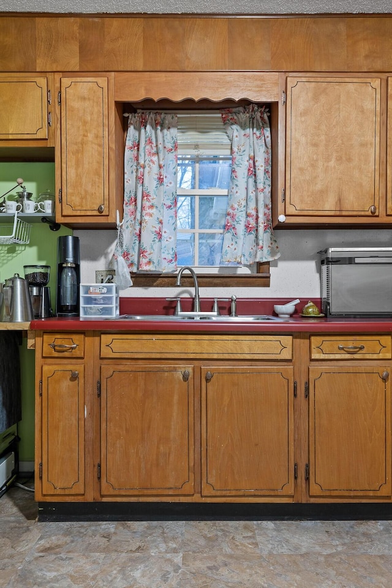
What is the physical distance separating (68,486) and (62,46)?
7.57ft

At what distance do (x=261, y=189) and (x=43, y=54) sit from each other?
4.74ft

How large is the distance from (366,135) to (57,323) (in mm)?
1915

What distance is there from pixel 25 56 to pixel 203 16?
1.00 metres

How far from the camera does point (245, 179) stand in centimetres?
261

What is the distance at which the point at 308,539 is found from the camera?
188 cm

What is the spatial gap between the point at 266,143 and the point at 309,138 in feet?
1.19

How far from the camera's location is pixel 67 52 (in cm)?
231

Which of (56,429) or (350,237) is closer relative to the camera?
(56,429)

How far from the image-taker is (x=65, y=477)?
2.02 metres

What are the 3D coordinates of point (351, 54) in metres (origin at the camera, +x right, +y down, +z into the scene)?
(0.85, -1.31, 2.30)

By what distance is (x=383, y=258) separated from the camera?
243cm

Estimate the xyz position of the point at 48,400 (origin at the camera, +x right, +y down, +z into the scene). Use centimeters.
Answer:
(-71, 52, 203)

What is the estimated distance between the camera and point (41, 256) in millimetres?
2682

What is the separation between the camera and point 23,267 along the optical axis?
2.65 meters

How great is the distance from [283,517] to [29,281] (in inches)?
73.5

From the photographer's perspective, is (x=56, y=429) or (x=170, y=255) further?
(x=170, y=255)

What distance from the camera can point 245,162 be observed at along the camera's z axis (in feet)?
8.57

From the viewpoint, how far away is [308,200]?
2.33 m

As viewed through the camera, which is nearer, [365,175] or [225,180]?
[365,175]

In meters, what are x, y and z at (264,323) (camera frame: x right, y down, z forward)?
(0.33, 0.14, 1.99)
